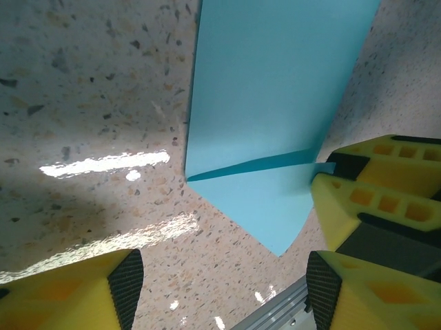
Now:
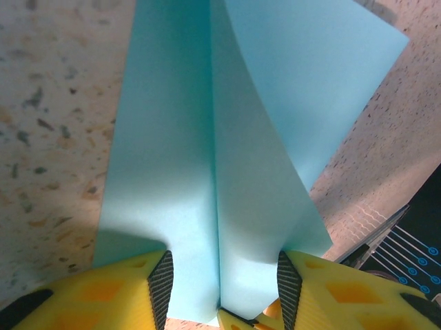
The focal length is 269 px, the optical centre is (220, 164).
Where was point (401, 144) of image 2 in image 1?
[396, 116]
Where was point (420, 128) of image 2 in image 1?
[411, 104]
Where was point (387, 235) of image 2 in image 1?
hidden
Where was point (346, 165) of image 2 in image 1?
[353, 121]
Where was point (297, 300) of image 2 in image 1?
on the gripper
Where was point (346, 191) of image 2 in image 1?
hidden
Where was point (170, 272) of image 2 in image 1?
on the gripper
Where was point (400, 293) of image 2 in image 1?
on the gripper
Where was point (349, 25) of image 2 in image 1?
out of view
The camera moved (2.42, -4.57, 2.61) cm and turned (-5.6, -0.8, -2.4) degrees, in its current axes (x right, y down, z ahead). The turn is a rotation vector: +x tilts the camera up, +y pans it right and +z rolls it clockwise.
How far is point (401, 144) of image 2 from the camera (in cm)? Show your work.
In image 1: (396, 116)
Lens distortion: small
Without the rotation = (396, 116) rotated by (5.6, 0.8, 2.4) degrees = (408, 96)
Disparity in y = 96 - 144 = -48 px
Pixels from centre = 96 - 164 = -68 px
Depth = (focal length * move down - pixels from centre * move ahead) / disparity = (269 * (-4.57) - (-68) * 2.61) / (-48) = (-1229.33 - (-177.48)) / (-48) = -1051.85 / (-48) = 21.9 cm
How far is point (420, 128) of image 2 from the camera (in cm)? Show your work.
In image 1: (411, 104)
Lens distortion: small
Without the rotation = (411, 104) rotated by (5.6, 0.8, 2.4) degrees = (425, 83)
Disparity in y = 83 - 128 = -45 px
Pixels from centre = 83 - 164 = -81 px
Depth = (focal length * move down - pixels from centre * move ahead) / disparity = (269 * (-4.57) - (-81) * 2.61) / (-45) = (-1229.33 - (-211.41)) / (-45) = -1017.92 / (-45) = 22.6 cm
